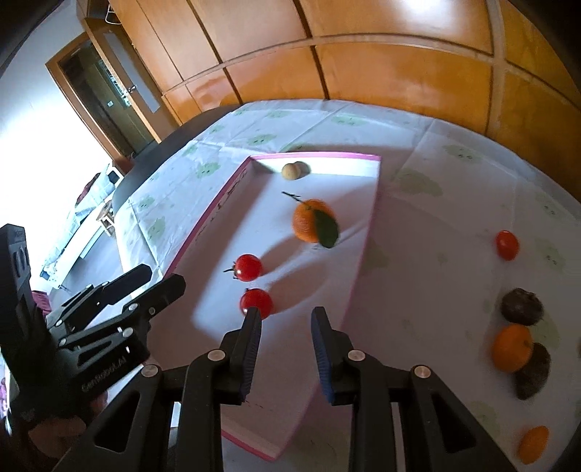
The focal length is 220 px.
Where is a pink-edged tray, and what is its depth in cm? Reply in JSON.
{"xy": [249, 217], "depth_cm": 26.5}
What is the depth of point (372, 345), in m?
0.15
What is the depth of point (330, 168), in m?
0.26
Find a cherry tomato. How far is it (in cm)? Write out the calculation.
Location: (255, 297)
Endpoints: (240, 299), (273, 307)
Span in the image = √((273 − 240)² + (307 − 299)²) = 34 px
Real span ≈ 2.8 cm
Distance = focal length × real span / span in the image = 220 × 2.8 / 34 = 18.1 cm
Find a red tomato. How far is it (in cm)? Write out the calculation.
Location: (247, 268)
Endpoints: (236, 278), (258, 257)
Span in the image = √((258 − 236)² + (278 − 257)²) = 30 px
Real span ≈ 2.7 cm
Distance = focal length × real span / span in the image = 220 × 2.7 / 30 = 19.8 cm
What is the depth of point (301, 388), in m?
0.15
